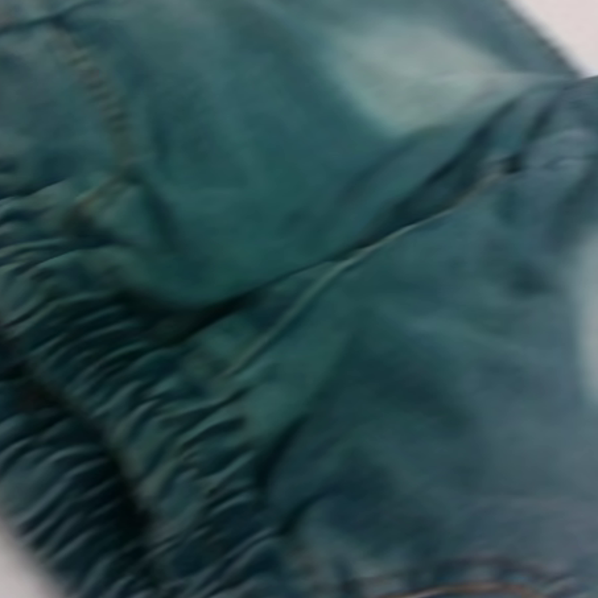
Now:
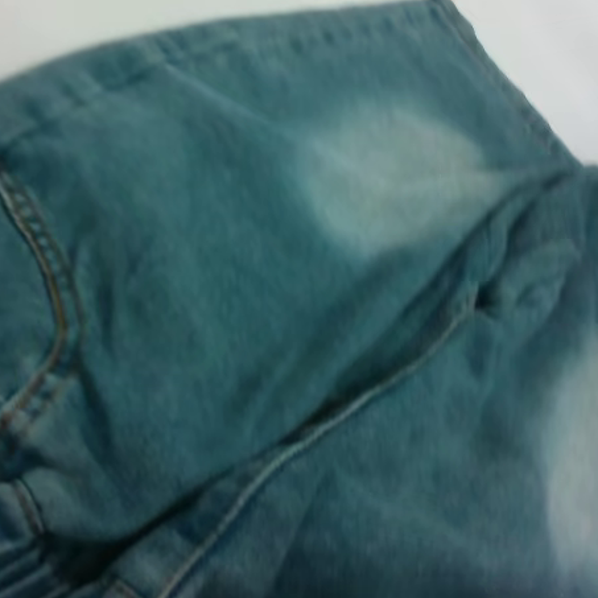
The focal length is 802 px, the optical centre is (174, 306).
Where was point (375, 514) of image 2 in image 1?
[419, 318]
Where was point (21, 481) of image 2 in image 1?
[98, 250]
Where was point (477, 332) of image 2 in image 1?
[507, 190]
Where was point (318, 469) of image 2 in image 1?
[363, 277]
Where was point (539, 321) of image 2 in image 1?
[566, 186]
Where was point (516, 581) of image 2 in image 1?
[559, 390]
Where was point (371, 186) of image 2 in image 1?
[399, 79]
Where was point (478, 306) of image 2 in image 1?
[509, 171]
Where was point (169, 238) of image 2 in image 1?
[215, 97]
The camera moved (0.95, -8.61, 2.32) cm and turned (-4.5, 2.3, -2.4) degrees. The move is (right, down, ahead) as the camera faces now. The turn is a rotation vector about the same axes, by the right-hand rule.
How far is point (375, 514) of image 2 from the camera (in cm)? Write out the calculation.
Same point in image 1: (419, 318)
Lens distortion: small
Without the rotation = (419, 318) rotated by (4.5, -2.3, 2.4) degrees = (385, 265)
Disparity in y = 265 - 514 = -249 px
Pixels from centre = 265 - 306 = -41 px
Depth = (focal length * move down - pixels from centre * move ahead) / disparity = (802 * (-8.61) - (-41) * 2.32) / (-249) = (-6905.22 - (-95.12)) / (-249) = -6810.1 / (-249) = 27.3 cm
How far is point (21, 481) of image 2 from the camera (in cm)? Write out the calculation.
Same point in image 1: (98, 250)
Lens distortion: small
Without the rotation = (98, 250) rotated by (4.5, -2.3, 2.4) degrees = (68, 182)
Disparity in y = 182 - 481 = -299 px
Pixels from centre = 182 - 306 = -124 px
Depth = (focal length * move down - pixels from centre * move ahead) / disparity = (802 * (-8.61) - (-124) * 2.32) / (-299) = (-6905.22 - (-287.68)) / (-299) = -6617.54 / (-299) = 22.1 cm
